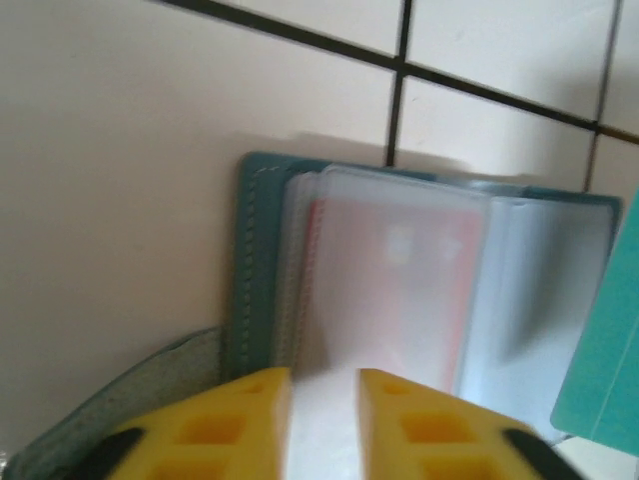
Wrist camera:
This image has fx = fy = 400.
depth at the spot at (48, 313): 7.8 centimeters
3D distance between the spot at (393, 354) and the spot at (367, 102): 7.0 centimeters
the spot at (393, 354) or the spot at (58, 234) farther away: The spot at (393, 354)
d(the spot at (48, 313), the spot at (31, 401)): 1.8 centimeters
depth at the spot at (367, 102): 10.5 centimeters
